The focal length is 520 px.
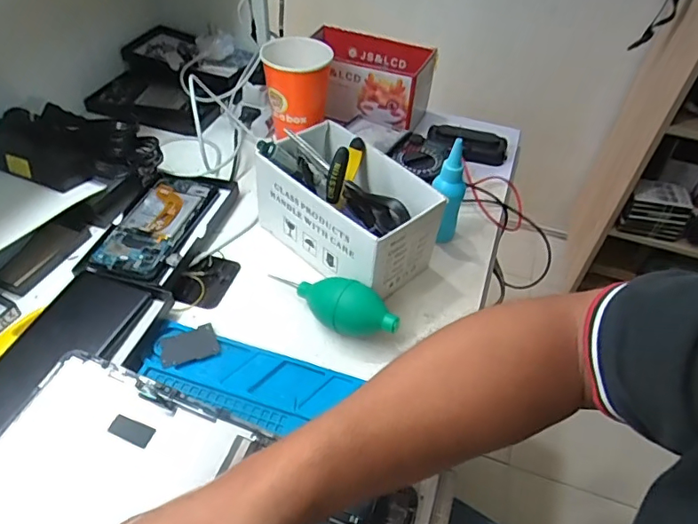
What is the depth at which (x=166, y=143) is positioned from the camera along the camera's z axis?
0.711m

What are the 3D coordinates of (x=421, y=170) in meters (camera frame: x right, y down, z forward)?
(0.086, -0.109, 0.612)

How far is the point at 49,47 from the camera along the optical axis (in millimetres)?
673

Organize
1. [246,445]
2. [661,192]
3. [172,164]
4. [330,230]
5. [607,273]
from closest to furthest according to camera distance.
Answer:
[246,445]
[330,230]
[172,164]
[661,192]
[607,273]

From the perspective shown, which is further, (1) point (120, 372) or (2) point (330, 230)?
(2) point (330, 230)

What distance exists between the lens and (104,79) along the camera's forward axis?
2.576 feet

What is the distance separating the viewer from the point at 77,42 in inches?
28.14

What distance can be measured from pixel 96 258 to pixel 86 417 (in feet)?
0.617

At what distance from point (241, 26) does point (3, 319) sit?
0.520 m

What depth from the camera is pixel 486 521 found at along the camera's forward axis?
536mm

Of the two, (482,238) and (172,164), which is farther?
(172,164)

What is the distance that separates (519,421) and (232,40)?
0.720 m

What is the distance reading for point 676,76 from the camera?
93.4cm

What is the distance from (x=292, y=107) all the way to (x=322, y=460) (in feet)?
1.593

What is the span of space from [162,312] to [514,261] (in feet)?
4.233

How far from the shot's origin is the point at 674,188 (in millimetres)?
1136

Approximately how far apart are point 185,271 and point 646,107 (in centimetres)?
97.5

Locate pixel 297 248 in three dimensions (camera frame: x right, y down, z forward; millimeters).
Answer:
(-56, -15, 552)

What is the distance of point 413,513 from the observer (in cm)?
36.7

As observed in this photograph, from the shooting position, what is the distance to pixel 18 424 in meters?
0.373

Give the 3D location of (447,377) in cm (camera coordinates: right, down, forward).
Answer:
(6.0, 7.1, 31.6)

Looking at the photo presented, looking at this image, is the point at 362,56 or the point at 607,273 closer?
the point at 362,56

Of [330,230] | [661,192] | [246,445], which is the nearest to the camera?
[246,445]
